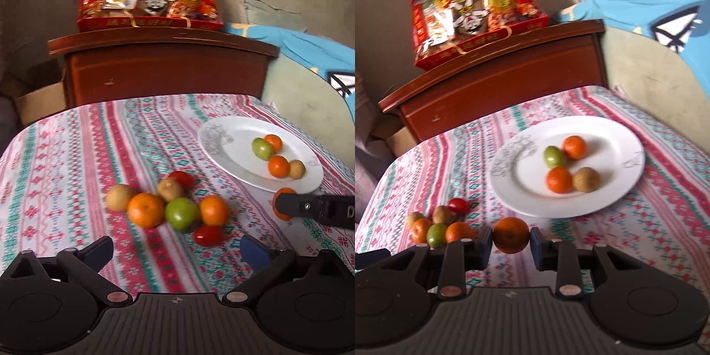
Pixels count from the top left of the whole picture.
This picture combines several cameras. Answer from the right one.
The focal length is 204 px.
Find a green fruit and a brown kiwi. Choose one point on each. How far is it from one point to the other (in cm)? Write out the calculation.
Green fruit: pixel (554, 156), depth: about 23.7 cm
Brown kiwi: pixel (586, 180), depth: about 19.4 cm
Difference in the image plane: about 3.8 cm
Depth difference = 23.7 - 19.4 = 4.3 cm
Distance = sqrt(difference in the image plane^2 + depth difference^2) = sqrt(3.8^2 + 4.3^2) = 5.7 cm
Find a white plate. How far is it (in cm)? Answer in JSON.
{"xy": [617, 136], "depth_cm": 24.7}
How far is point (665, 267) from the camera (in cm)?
11.8
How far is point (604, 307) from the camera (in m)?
0.046
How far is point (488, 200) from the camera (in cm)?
25.5
